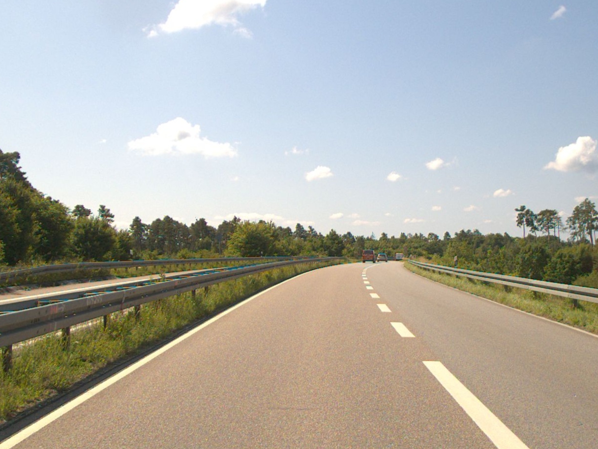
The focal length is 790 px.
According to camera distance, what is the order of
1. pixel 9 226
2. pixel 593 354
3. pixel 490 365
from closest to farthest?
1. pixel 490 365
2. pixel 593 354
3. pixel 9 226

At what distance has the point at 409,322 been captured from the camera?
674 inches

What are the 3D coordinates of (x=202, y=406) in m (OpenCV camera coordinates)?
(-0.93, 1.68, 7.67)

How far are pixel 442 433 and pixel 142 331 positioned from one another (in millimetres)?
7128

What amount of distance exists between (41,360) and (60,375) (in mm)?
836

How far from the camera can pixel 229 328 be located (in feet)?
50.1

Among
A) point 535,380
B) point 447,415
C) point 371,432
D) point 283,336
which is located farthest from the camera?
point 283,336

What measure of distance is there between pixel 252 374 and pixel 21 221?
6481 cm

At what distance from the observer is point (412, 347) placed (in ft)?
41.2

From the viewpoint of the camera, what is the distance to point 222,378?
31.1ft

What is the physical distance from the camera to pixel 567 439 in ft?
21.4

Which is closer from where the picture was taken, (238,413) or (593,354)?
(238,413)

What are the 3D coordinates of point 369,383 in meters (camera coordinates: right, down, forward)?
(0.81, 1.75, 9.13)

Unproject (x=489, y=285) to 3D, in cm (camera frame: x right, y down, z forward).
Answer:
(732, 224, 3025)

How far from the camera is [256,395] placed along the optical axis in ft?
27.7

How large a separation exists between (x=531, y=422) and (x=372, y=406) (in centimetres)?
154

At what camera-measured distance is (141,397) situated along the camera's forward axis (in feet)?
26.8

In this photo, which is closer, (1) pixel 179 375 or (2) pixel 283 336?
(1) pixel 179 375

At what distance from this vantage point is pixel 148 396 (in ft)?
26.9

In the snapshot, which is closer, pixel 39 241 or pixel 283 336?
pixel 283 336

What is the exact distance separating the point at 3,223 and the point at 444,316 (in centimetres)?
5145

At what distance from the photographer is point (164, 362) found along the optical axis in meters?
10.6

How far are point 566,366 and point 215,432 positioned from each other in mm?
6011
